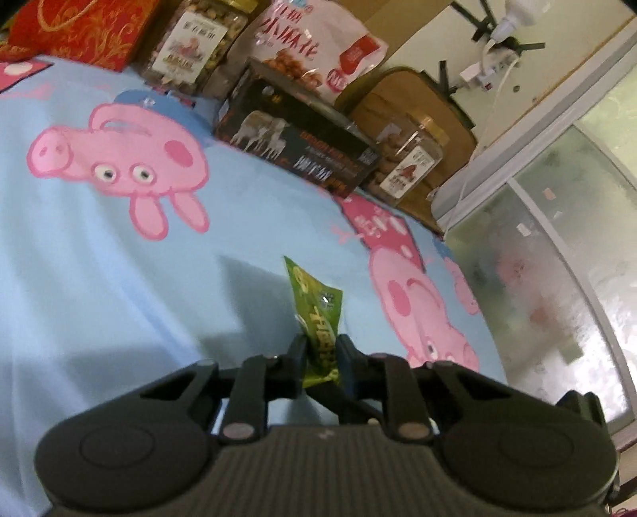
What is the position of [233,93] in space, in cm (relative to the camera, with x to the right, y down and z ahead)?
(-10.0, -19.4, 26.7)

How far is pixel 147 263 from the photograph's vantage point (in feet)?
0.480

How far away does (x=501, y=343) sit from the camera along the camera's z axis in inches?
23.65

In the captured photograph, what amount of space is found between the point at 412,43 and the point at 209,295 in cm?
55.7

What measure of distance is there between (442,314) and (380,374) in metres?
0.334

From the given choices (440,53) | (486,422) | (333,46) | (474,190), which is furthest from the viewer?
(474,190)

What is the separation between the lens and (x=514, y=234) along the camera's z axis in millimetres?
616

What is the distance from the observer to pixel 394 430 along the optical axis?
6.1 centimetres

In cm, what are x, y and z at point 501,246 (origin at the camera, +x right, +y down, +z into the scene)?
(43.2, -6.6, 64.1)

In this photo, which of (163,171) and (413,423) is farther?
(163,171)

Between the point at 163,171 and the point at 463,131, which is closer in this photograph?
the point at 163,171

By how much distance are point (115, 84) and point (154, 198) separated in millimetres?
190

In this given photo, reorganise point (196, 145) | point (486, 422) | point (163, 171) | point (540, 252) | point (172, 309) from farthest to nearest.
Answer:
point (540, 252) → point (196, 145) → point (163, 171) → point (172, 309) → point (486, 422)

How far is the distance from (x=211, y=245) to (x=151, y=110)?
17.7 centimetres

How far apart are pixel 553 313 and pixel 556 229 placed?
19.7 cm

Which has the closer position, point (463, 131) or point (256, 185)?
point (256, 185)

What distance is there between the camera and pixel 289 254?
9.55 inches

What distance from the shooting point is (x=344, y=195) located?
39.1 centimetres

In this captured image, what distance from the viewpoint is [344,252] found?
1.003 ft

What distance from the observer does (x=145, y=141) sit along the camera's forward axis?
0.649ft

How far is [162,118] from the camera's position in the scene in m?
0.232

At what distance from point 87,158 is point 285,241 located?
17.6 centimetres

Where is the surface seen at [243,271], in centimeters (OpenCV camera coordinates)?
(-5.6, -0.2, 19.8)
